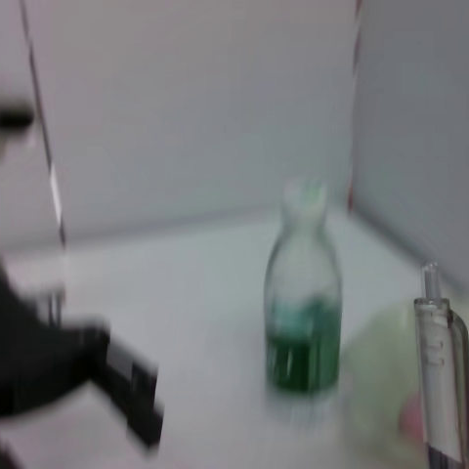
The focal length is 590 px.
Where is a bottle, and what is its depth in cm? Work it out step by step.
Pixel: (304, 280)
Edge pixels: (303, 181), (303, 394)
Apparent size = 394 − 181 = 213 px
Physical size ≈ 15.9 cm
Depth = focal length × physical size ÷ apparent size = 590 × 15.9 ÷ 213 = 44.0 cm
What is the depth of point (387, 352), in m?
0.488
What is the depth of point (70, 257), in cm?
73.1
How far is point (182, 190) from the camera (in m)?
0.797
